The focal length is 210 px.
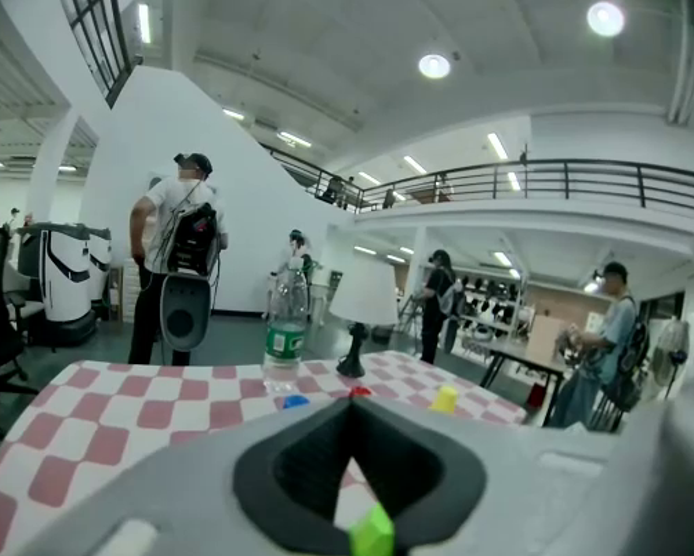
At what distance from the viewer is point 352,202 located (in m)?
5.660

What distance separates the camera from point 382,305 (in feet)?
1.804

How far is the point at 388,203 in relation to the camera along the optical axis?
5.193m

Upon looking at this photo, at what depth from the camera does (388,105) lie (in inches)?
171.57

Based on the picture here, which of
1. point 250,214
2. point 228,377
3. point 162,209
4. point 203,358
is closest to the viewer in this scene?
point 228,377

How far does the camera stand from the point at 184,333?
1.013 m

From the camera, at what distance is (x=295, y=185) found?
10.327 feet

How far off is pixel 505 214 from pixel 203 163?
11.997 ft

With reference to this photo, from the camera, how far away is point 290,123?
5.342m

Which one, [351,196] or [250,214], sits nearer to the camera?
[250,214]

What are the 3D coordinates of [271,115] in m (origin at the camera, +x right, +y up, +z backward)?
(-2.114, 4.692, -4.984)

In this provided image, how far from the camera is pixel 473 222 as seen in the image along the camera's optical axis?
10.157ft

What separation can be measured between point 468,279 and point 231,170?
14.183 ft

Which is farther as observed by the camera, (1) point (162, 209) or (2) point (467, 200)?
(2) point (467, 200)

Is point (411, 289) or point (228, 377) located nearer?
point (228, 377)

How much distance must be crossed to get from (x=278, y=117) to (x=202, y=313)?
6400 millimetres

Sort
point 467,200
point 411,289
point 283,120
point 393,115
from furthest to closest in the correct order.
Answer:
point 283,120
point 393,115
point 411,289
point 467,200

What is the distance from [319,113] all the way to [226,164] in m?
3.903

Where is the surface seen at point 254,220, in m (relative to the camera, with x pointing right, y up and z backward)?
(-1.309, 0.844, -2.792)

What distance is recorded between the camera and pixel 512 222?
259.6cm

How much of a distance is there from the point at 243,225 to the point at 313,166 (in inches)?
107.02

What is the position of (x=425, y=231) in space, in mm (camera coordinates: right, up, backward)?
(1486, 903, -3806)

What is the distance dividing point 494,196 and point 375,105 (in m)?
3.721
